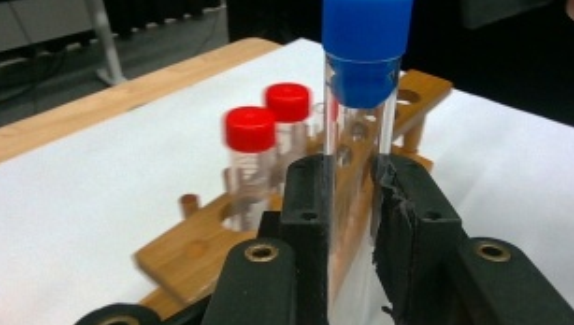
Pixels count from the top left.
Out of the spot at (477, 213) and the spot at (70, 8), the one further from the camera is the spot at (70, 8).
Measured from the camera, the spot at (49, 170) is 342 mm away.
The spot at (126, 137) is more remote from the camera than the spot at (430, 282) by 305 mm.
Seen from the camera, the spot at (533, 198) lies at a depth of 319 mm.
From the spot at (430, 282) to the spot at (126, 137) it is 354 mm.
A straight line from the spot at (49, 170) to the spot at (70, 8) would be 1510 mm long.
